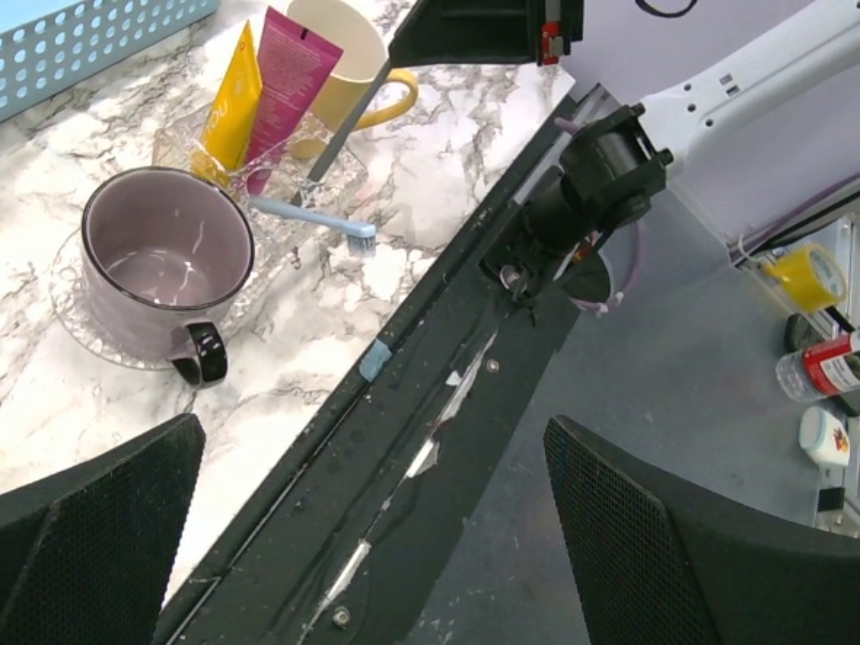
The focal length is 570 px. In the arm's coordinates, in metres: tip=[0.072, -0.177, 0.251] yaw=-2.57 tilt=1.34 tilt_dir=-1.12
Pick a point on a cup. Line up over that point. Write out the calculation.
Cup: at (168, 243)
Going straight down, the gripper lands at: (204, 539)
Offset right in the picture ~ -0.054 m
Offset up in the picture ~ 0.179 m
Picture right, in the arm's axes = (cos(yaw), sin(yaw)) = (cos(-2.57), sin(-2.57)) = (-0.841, -0.541)
Picture up, in the arm's axes = (-sin(yaw), cos(yaw)) = (0.541, -0.841)
Move = offset right * picture right + offset up * picture up = -0.054 * (-0.841, -0.541) + 0.179 * (0.541, -0.841) = (0.142, -0.121) m
New position = tip + move = (0.072, -0.177) + (0.142, -0.121) = (0.214, -0.298) m
Distance to move = sqrt(0.142**2 + (-0.121)**2) = 0.187 m
Lined up before the move (within 0.02 m)? 0.187 >= 0.02, so no
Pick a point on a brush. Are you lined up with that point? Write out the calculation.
Brush: at (362, 233)
Going straight down, the gripper lands at: (204, 539)
Offset right in the picture ~ 0.034 m
Offset up in the picture ~ 0.138 m
Picture right, in the arm's axes = (cos(yaw), sin(yaw)) = (cos(-2.57), sin(-2.57)) = (-0.841, -0.541)
Picture up, in the arm's axes = (-sin(yaw), cos(yaw)) = (0.541, -0.841)
Move = offset right * picture right + offset up * picture up = 0.034 * (-0.841, -0.541) + 0.138 * (0.541, -0.841) = (0.046, -0.134) m
New position = tip + move = (0.072, -0.177) + (0.046, -0.134) = (0.118, -0.311) m
Distance to move = sqrt(0.046**2 + (-0.134)**2) = 0.142 m
Lined up (within 0.02 m)? 0.142 >= 0.02, so no
